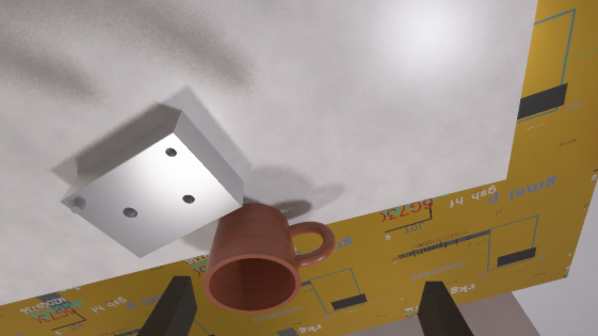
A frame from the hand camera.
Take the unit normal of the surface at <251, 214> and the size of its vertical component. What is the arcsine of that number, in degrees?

6°

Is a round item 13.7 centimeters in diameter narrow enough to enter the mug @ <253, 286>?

no

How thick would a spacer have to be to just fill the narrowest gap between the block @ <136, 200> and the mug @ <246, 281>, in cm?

1.4 centimeters

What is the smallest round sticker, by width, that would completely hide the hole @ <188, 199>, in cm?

0.8 centimeters

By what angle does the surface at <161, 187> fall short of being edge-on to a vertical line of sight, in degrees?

90°

